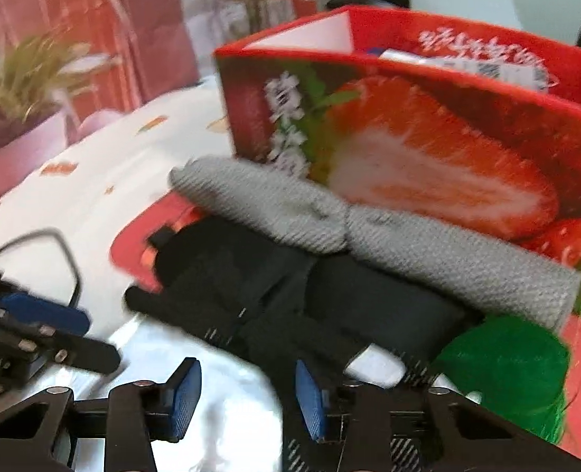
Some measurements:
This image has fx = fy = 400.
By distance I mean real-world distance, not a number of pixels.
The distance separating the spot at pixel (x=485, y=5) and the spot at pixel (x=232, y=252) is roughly 955 mm.
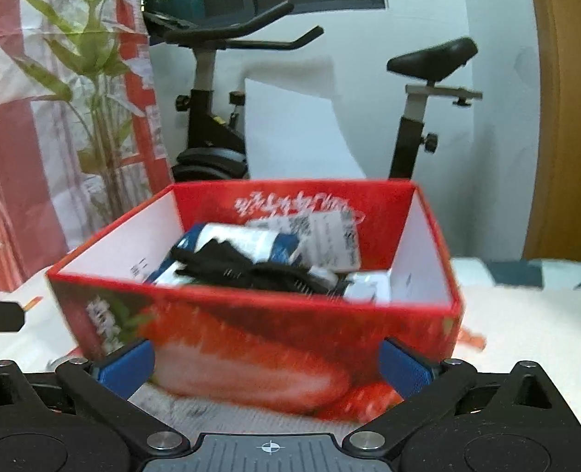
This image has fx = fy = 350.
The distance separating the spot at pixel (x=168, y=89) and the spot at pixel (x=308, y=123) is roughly 559 mm.
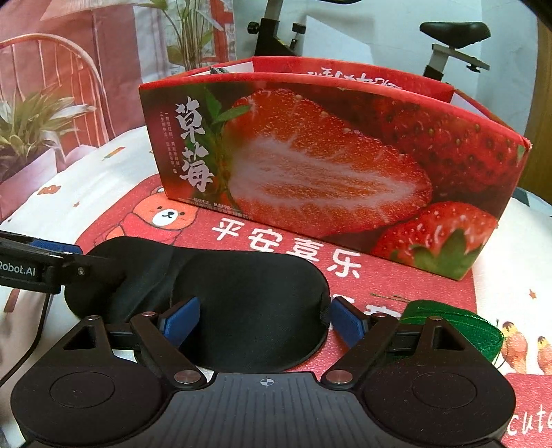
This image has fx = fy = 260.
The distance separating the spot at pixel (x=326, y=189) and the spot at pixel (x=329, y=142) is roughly 36 mm.
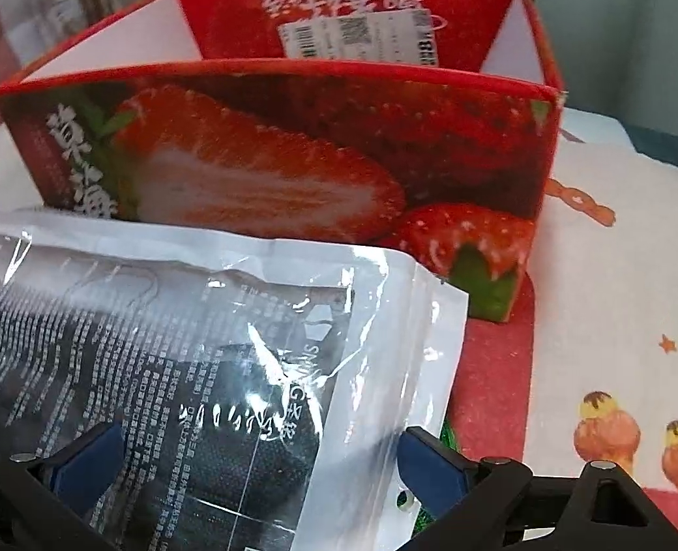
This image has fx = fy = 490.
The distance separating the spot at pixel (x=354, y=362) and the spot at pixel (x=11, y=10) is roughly 680 mm.
